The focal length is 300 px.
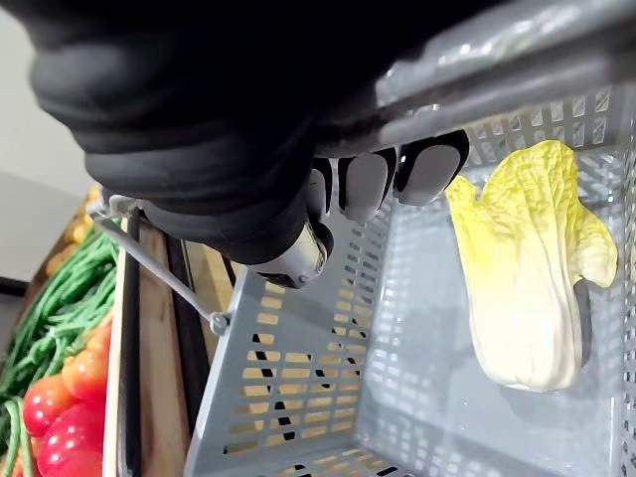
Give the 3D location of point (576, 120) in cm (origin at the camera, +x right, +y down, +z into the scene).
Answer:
(21.4, -10.4, 23.7)

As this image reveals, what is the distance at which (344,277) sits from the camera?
31.6 centimetres

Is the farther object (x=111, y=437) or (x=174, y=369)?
(x=174, y=369)

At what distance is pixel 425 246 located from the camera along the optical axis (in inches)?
13.15

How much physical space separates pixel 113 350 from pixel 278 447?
0.755ft

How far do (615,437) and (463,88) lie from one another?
0.294 m

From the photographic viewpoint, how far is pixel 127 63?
4.1 cm

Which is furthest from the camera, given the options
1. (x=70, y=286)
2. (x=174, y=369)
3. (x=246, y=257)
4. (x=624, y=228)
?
(x=70, y=286)

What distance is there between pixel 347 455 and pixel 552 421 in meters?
0.174

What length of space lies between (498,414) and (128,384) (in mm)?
351

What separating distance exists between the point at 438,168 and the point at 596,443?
264 millimetres

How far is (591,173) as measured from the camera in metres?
0.253

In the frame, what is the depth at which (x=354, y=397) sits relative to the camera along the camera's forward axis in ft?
1.057

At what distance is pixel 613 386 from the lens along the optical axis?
0.216m

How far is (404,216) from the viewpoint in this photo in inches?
14.22

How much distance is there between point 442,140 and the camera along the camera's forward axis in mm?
90

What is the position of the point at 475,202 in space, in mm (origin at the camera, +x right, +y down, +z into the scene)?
(141, -41, 254)

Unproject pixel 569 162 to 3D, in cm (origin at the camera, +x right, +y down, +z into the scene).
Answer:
(19.4, -6.5, 22.1)

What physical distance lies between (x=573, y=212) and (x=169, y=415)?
1.314 ft

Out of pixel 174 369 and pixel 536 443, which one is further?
pixel 174 369

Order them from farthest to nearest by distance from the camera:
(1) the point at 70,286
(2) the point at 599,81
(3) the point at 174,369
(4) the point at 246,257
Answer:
(1) the point at 70,286, (3) the point at 174,369, (4) the point at 246,257, (2) the point at 599,81

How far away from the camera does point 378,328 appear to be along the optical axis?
34.1cm

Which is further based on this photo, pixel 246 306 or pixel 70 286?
pixel 70 286
